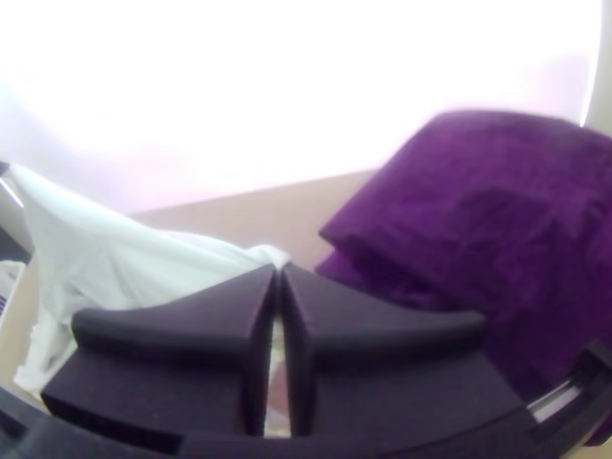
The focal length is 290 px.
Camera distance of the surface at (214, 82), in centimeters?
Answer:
46.7 centimeters
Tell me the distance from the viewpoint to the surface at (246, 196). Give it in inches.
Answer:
18.6 inches
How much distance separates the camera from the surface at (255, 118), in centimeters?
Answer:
52.6 centimeters
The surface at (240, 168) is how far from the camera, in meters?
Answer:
0.567 meters
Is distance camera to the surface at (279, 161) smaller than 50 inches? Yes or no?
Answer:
yes
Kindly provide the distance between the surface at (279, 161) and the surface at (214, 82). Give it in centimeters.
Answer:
19.5 centimeters
